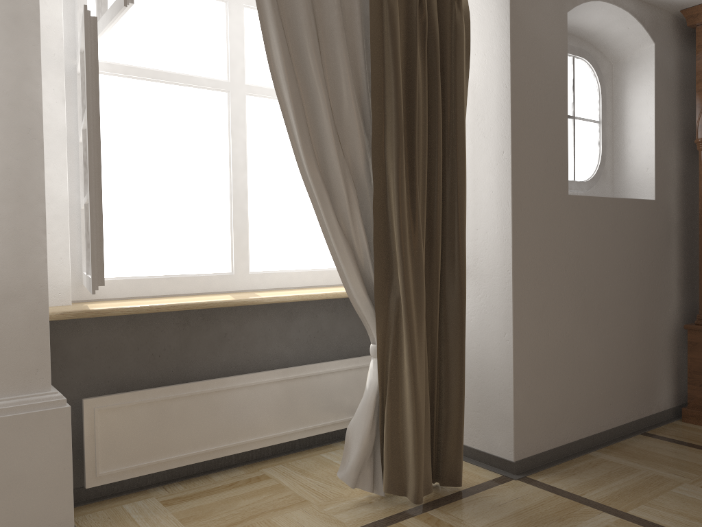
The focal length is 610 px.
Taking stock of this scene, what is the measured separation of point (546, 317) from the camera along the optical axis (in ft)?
9.16

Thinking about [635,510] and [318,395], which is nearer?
[635,510]

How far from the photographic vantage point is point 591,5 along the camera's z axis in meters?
3.04

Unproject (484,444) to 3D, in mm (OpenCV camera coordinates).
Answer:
(616, 837, 2808)

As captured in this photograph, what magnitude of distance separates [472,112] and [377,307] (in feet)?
3.55

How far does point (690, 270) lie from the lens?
3.60 meters

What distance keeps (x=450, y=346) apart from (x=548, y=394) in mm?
610

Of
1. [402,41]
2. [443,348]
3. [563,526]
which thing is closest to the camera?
[563,526]

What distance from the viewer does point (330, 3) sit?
2.28 m

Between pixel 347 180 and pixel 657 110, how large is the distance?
206 centimetres

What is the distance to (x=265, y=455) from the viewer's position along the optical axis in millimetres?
2953

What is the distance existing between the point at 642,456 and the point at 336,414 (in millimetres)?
1474

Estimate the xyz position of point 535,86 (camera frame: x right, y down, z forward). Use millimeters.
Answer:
(828, -791, 2724)

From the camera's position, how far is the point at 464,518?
2263 mm

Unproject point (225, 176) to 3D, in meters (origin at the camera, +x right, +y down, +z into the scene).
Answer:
(-0.61, -0.43, 2.99)

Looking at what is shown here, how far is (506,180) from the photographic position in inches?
105

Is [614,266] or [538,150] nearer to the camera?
[538,150]

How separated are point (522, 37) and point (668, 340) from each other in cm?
195

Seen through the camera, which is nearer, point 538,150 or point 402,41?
point 402,41

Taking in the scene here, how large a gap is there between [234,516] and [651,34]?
3.19 m

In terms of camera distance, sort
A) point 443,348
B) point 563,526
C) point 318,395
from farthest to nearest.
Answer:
1. point 318,395
2. point 443,348
3. point 563,526

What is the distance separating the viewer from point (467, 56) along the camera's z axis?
2.62 meters

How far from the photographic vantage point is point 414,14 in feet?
7.90
